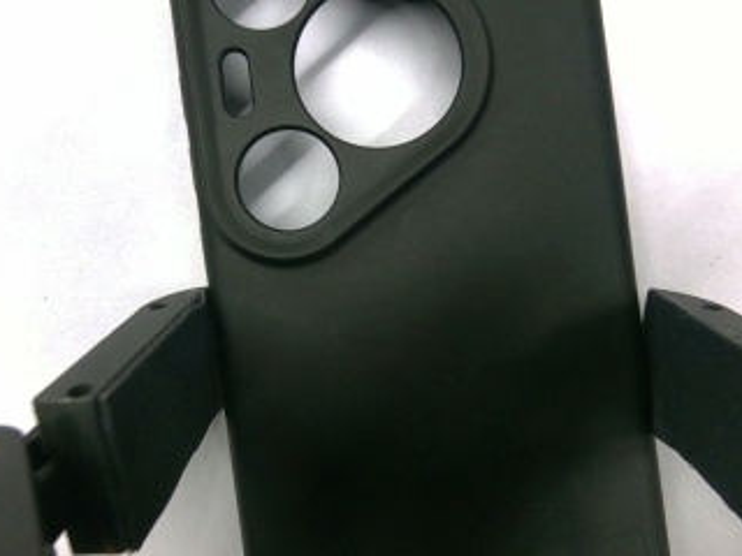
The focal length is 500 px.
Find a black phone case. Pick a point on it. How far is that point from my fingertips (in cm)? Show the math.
Where the fingertips would meet: pixel (431, 307), depth: about 11.2 cm
Black phone case: pixel (437, 394), depth: about 8.3 cm
Forward = object depth - fingertip depth = 8.3 - 11.2 = -2.9 cm
Right of the fingertips: about -0.2 cm
Down from the fingertips: about 1.3 cm
Total distance = sqrt(forward^2 + right^2 + down^2) = sqrt((-2.9)^2 + (-0.2)^2 + 1.3^2) = 3.2 cm
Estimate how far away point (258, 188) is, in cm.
10.0
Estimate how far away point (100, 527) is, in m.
0.06
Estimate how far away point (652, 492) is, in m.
0.08
